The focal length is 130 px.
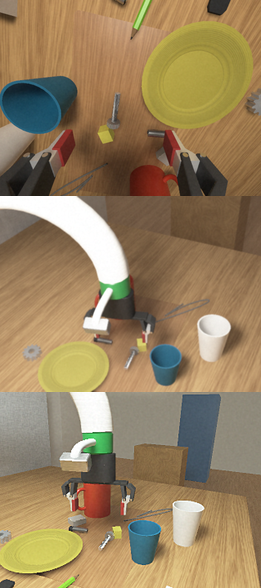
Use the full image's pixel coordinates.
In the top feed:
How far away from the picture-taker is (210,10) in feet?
0.561

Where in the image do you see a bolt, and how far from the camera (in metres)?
(114, 121), 0.224 metres

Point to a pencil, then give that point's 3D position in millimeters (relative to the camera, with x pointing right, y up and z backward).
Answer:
(140,17), at (14, 110, -171)

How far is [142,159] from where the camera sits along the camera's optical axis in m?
0.278

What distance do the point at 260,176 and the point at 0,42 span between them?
58.5 cm

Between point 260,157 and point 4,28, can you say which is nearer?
point 4,28

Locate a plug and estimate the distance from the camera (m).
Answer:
[217, 6], 0.169 m

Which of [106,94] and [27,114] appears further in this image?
[106,94]

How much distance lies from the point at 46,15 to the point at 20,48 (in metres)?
0.068

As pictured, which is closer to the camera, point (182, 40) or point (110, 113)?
point (182, 40)

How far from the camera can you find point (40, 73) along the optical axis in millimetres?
210

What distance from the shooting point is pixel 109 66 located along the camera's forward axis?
20.5 centimetres

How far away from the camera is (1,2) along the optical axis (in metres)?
0.155

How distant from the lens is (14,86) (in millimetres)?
144

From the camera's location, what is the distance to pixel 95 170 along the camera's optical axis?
11.24 inches

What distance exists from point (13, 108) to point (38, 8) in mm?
142

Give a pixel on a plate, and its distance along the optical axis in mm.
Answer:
(197, 74), 205 mm

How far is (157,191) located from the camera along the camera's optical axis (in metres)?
0.233

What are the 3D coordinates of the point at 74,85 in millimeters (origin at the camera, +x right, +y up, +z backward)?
(-95, 22, -210)

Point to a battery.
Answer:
(155, 133)

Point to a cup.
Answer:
(37, 102)

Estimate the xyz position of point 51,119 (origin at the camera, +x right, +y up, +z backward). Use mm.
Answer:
(-115, -31, -181)

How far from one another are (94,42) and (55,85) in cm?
8.5
